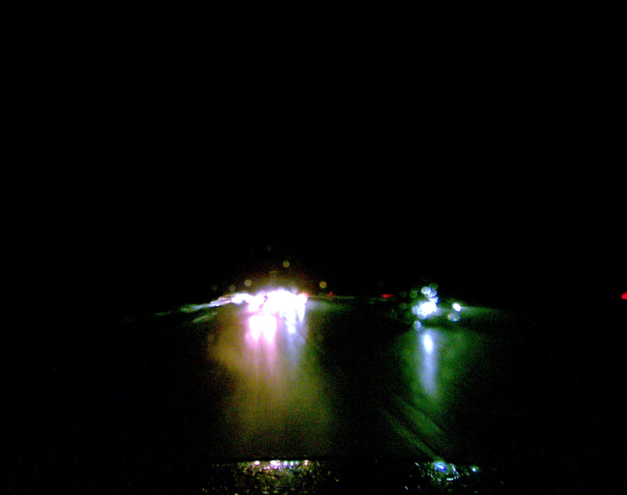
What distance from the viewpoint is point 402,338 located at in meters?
11.2

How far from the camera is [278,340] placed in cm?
1097

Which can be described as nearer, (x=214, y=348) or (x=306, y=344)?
(x=214, y=348)

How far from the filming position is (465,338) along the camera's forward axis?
11.0m

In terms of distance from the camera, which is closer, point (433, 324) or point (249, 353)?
point (249, 353)

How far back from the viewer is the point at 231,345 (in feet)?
33.1

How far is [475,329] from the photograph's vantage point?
1322cm

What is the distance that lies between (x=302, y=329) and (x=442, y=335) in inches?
223

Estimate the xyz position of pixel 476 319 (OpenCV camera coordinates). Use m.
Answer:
(8.03, 3.65, 17.11)

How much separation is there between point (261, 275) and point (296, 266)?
28.2 feet

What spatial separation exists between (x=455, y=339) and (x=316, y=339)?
4439 millimetres

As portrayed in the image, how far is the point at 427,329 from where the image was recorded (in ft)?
44.1

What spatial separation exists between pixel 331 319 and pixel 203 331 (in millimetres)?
8004

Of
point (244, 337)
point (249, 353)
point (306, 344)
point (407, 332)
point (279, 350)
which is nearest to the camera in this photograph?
point (249, 353)

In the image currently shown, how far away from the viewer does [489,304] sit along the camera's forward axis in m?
22.0

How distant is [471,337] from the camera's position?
11.1 meters

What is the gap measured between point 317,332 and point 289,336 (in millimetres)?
1532

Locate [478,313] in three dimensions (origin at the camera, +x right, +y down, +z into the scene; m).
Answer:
(9.80, 4.05, 20.70)

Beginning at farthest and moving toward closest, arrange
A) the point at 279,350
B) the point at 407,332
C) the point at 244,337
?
the point at 407,332 > the point at 244,337 > the point at 279,350

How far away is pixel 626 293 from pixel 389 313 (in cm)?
2610

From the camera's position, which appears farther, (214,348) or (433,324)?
(433,324)

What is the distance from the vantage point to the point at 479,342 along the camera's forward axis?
1013 cm

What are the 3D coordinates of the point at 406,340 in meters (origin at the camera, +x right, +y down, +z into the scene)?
(2.97, 3.01, 10.65)
